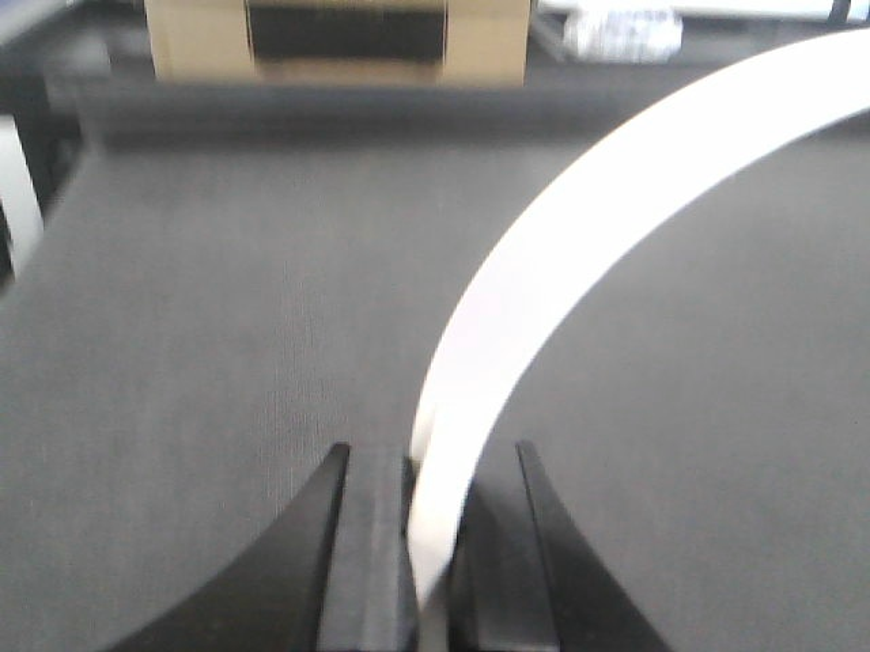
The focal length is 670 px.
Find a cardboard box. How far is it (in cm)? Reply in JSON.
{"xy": [282, 41], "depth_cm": 79.1}
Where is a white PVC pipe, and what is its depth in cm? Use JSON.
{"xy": [717, 125], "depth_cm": 8.9}
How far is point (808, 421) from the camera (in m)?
0.48
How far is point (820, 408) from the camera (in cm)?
49.1
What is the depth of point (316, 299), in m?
0.57
